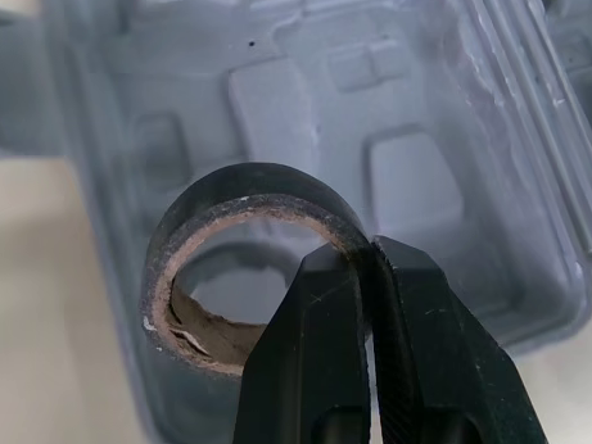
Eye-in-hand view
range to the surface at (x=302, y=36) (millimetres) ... 151
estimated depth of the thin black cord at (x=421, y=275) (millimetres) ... not in this picture
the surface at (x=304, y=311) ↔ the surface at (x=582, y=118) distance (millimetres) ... 111
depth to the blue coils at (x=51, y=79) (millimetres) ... not in frame
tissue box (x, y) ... not in view
